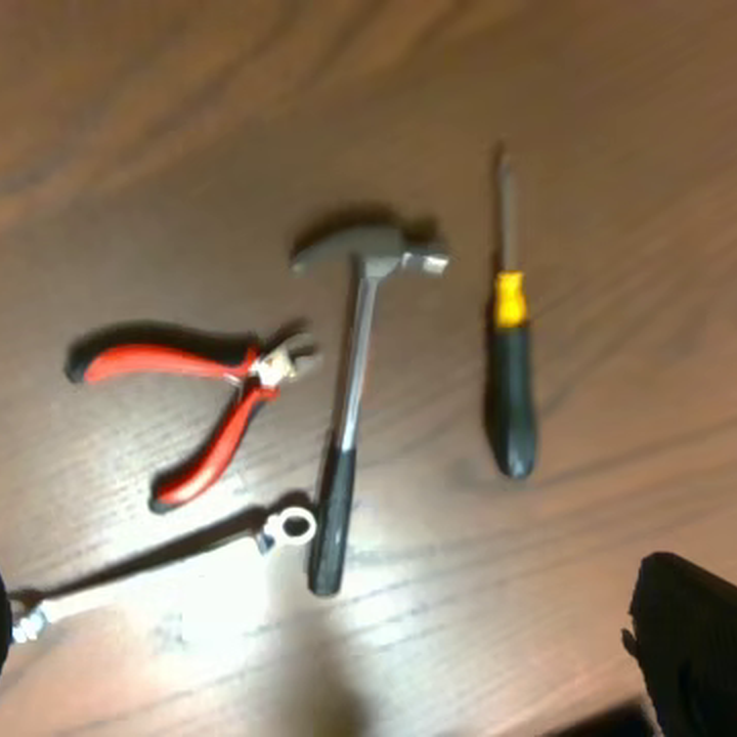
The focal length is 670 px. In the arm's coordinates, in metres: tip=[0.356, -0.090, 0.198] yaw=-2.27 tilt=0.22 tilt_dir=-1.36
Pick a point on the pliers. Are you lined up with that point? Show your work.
Pliers: at (256, 369)
Where the gripper would land: (247, 325)
Offset right in the image ≈ 0.004 m
Offset up in the image ≈ -0.017 m
Image right, in the arm's axes = (cos(yaw), sin(yaw)) = (cos(-2.27), sin(-2.27)) = (-0.644, -0.765)
Image up, in the arm's axes = (-sin(yaw), cos(yaw)) = (0.765, -0.644)
Move = offset right × image right + offset up × image up = 0.004 × (-0.644, -0.765) + (-0.017) × (0.765, -0.644) = (-0.016, 0.008) m
Goal = tip + move = (0.356, -0.090) + (-0.016, 0.008) = (0.340, -0.082) m
Length of the move = √((-0.016)² + 0.008²) = 0.018 m
Lined up (within 0.02 m)? 0.018 < 0.02, so yes
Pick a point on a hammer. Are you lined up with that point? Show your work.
Hammer: at (379, 246)
Where the gripper would land: (247, 325)
Offset right in the image ≈ 0.055 m
Offset up in the image ≈ 0.036 m
Image right, in the arm's axes = (cos(yaw), sin(yaw)) = (cos(-2.27), sin(-2.27)) = (-0.644, -0.765)
Image up, in the arm's axes = (-sin(yaw), cos(yaw)) = (0.765, -0.644)
Move = offset right × image right + offset up × image up = 0.055 × (-0.644, -0.765) + 0.036 × (0.765, -0.644) = (-0.008, -0.065) m
Goal = tip + move = (0.356, -0.090) + (-0.008, -0.065) = (0.348, -0.155) m
Length of the move = √((-0.008)² + (-0.065)²) = 0.065 m
Lined up (within 0.02 m)? 0.065 ≥ 0.02, so no
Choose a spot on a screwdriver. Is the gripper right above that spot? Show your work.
Screwdriver: at (510, 416)
Where the gripper would land: (247, 325)
Offset right in the image ≈ 0.120 m
Offset up in the image ≈ -0.042 m
Image right, in the arm's axes = (cos(yaw), sin(yaw)) = (cos(-2.27), sin(-2.27)) = (-0.644, -0.765)
Image up, in the arm's axes = (-sin(yaw), cos(yaw)) = (0.765, -0.644)
Move = offset right × image right + offset up × image up = 0.120 × (-0.644, -0.765) + (-0.042) × (0.765, -0.644) = (-0.109, -0.065) m
Goal = tip + move = (0.356, -0.090) + (-0.109, -0.065) = (0.247, -0.155) m
Length of the move = √((-0.109)² + (-0.065)²) = 0.127 m
Lined up (within 0.02 m)? 0.127 ≥ 0.02, so no
